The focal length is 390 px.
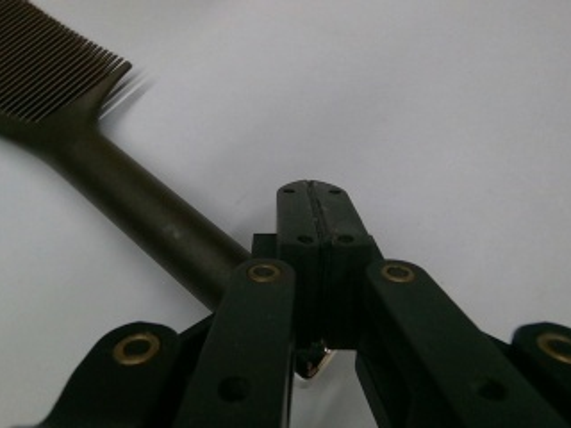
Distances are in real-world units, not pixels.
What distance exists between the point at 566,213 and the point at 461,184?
3.3 cm

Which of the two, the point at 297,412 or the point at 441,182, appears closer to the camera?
the point at 297,412

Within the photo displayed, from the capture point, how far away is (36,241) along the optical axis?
12.0cm

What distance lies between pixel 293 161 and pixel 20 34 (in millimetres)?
113

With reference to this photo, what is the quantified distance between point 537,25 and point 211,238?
151 mm

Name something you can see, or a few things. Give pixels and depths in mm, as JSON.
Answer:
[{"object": "matt dark plastic comb", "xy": [20, 72], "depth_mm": 130}]

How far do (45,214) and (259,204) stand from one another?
0.226 ft

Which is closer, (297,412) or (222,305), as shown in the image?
(222,305)

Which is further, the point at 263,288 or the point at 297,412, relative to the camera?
the point at 297,412

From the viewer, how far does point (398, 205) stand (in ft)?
0.407

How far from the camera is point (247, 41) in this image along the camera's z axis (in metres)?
0.148

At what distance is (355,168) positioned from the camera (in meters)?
0.129

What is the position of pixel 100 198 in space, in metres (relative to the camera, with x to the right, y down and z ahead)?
(-0.055, -0.004, 0.114)

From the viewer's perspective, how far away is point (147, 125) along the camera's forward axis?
5.31 inches

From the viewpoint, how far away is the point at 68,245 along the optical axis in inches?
4.71

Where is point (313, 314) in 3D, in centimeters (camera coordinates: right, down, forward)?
(0.6, 2.1, 8.0)

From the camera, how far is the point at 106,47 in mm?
148

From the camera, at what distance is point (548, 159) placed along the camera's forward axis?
130 millimetres
